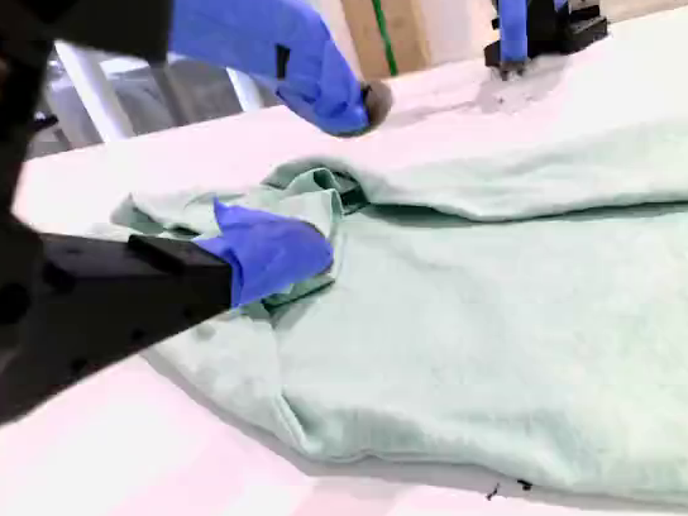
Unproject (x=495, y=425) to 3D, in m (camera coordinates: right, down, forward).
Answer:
(0.035, 0.042, 0.124)

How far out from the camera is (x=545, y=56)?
53.4 cm

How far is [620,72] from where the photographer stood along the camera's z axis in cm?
41.1

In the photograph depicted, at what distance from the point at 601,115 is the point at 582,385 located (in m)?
0.264

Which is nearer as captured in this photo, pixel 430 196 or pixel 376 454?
pixel 376 454

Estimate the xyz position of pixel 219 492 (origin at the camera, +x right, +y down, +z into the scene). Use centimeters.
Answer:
(-3.1, 6.4, 14.1)

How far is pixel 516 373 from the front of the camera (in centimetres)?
13.7

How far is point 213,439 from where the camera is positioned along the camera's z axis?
160mm

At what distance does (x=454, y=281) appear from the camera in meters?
0.189

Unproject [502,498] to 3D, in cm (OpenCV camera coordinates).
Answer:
(3.3, 5.5, 11.3)

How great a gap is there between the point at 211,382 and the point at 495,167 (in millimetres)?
165

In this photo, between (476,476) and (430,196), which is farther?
(430,196)

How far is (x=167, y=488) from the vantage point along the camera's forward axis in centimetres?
14.8

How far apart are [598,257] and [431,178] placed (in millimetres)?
111

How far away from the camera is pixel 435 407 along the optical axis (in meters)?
0.135

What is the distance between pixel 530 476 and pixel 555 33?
509 mm

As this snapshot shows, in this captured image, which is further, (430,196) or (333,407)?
(430,196)

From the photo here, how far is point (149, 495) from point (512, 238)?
148 mm

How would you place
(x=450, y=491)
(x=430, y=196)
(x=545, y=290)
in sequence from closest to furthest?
(x=450, y=491) < (x=545, y=290) < (x=430, y=196)

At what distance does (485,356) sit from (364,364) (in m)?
0.036

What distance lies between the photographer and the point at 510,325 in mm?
156

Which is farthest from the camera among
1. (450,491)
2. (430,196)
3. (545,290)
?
(430,196)

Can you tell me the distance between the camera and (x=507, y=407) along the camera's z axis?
127 mm
